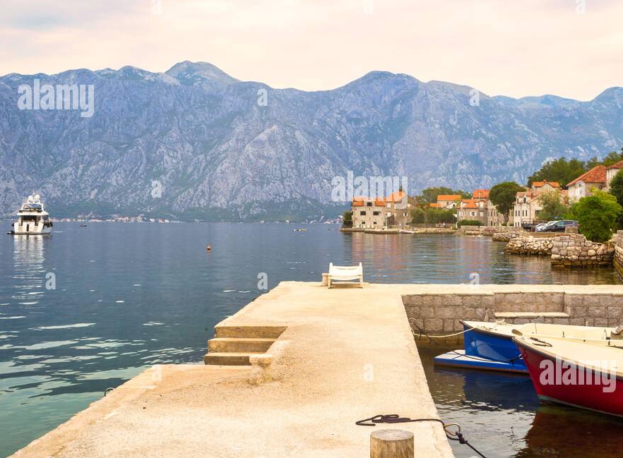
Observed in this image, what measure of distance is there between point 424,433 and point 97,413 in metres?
5.26

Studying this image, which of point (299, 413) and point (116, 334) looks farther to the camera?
point (116, 334)

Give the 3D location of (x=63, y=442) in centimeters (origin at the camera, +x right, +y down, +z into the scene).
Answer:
(-320, 277, 869)

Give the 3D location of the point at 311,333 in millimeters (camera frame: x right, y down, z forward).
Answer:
(7, 2502, 15423)

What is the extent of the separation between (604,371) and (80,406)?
13638 mm

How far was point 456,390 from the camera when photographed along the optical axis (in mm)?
17391

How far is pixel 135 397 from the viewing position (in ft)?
35.9

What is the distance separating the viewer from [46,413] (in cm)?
1780

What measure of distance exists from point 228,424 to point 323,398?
172cm

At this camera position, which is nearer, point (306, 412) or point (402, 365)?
point (306, 412)

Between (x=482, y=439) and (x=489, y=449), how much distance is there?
66 centimetres

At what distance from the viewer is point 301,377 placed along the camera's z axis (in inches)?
449

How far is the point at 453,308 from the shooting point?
22305 millimetres

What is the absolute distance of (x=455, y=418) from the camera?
15.0 metres

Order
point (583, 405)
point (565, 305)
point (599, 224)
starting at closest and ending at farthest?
point (583, 405) → point (565, 305) → point (599, 224)

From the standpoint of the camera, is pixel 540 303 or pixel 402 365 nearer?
pixel 402 365

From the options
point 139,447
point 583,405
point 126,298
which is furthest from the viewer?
point 126,298

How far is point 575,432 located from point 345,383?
625 cm

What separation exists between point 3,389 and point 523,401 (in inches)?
608

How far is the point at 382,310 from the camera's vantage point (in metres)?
18.9

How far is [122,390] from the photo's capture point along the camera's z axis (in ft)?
38.5

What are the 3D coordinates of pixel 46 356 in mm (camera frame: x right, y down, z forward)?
(-10147, 4921, 25763)

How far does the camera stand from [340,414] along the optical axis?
9189 millimetres
